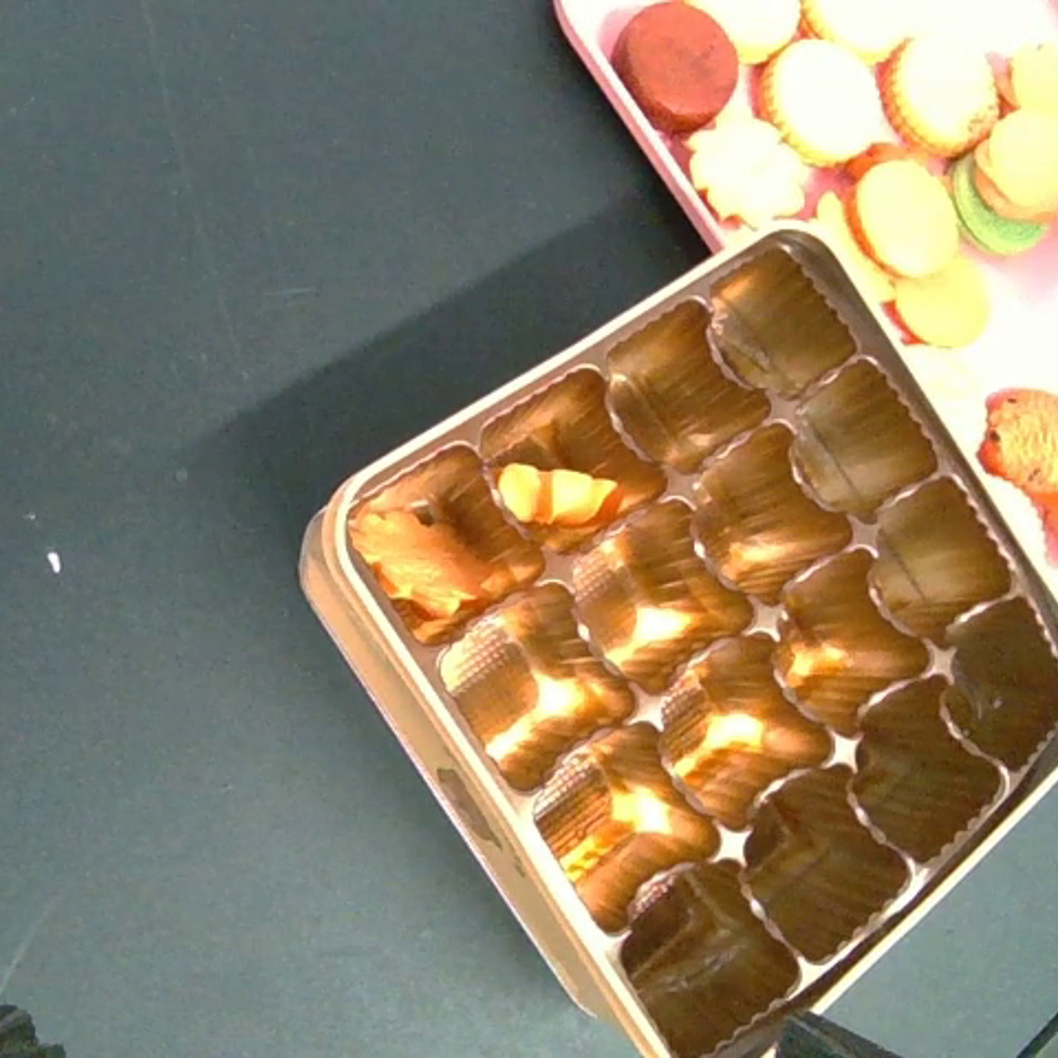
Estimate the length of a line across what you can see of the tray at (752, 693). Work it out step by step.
Real size ≈ 17.9 cm
Edge pixels: (535, 368), (901, 929)
Apparent size = √((901 − 535)² + (929 − 368)²) = 670 px
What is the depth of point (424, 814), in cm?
28.4
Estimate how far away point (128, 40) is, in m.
0.297
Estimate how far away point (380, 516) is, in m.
0.262
